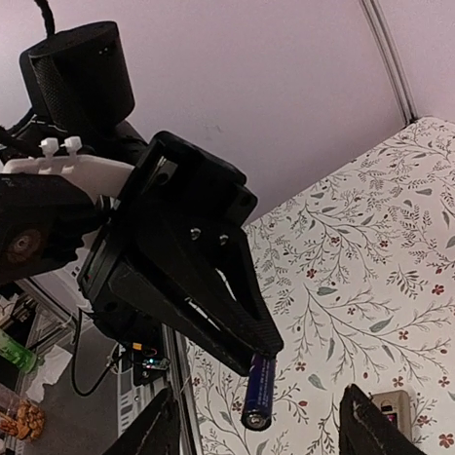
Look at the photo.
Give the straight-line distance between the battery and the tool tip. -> Around 1.3 cm.
